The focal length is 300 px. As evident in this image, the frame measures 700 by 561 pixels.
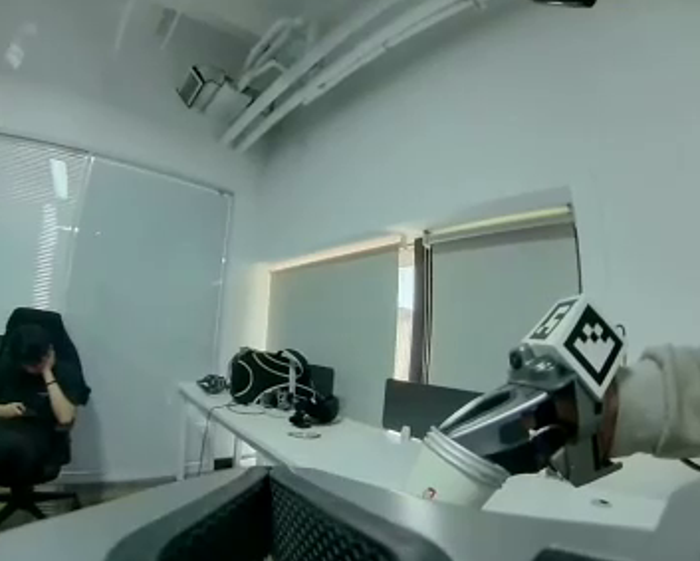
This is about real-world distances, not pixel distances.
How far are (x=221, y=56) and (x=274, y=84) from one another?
49.71 inches

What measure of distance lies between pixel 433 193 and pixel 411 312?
23.66 inches

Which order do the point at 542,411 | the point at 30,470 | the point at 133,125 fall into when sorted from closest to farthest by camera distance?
the point at 542,411, the point at 30,470, the point at 133,125

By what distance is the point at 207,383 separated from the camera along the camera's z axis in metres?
1.602

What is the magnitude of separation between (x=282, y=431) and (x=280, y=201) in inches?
71.57

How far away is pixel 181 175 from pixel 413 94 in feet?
5.639

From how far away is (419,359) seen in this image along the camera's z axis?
1.513 m

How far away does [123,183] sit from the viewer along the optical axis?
5.659 feet

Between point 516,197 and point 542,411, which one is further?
point 516,197

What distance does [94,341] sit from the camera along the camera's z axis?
1446mm

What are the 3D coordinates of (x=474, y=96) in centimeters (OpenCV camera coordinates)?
(63.9, -90.0, 139.5)

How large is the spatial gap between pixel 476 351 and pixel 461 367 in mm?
104

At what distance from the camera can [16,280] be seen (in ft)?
3.625

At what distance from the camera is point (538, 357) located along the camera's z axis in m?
0.275

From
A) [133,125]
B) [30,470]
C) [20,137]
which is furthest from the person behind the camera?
[133,125]

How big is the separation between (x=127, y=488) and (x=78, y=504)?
15.84 inches

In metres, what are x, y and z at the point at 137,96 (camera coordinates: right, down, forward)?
(-1.548, -1.549, 1.823)

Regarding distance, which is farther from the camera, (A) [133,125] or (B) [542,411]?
(A) [133,125]

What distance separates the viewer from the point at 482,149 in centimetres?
133.1

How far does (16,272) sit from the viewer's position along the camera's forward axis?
1109mm

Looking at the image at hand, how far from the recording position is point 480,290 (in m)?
1.401

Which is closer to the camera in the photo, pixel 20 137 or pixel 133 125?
pixel 20 137

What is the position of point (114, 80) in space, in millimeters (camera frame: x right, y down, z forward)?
(-1679, -1665, 1669)
